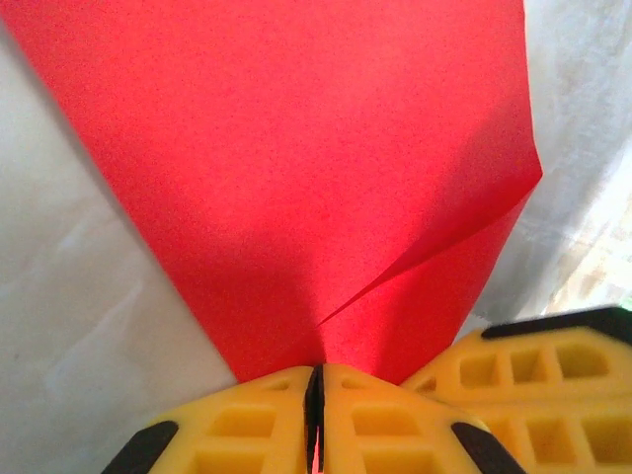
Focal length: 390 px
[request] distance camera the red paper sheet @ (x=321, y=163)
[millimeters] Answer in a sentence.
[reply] Its depth is about 74 mm.
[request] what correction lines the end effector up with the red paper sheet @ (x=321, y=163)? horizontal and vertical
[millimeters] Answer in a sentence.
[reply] Adjust 1 mm right and 52 mm up.
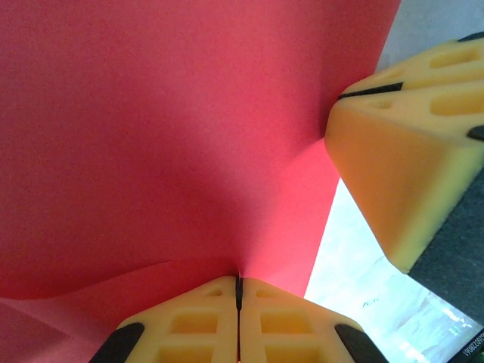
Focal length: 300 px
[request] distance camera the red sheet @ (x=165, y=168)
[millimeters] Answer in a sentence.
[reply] Its depth is about 68 mm.
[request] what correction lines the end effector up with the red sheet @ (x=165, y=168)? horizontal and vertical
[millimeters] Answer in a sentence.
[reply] Adjust 17 mm left and 45 mm up.
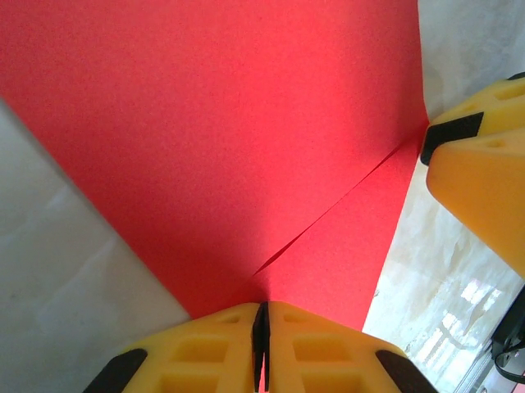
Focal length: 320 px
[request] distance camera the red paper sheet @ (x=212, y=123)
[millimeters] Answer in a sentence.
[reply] Its depth is about 66 mm.
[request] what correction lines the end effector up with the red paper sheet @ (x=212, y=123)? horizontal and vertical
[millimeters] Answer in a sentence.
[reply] Adjust 10 mm left and 57 mm up.
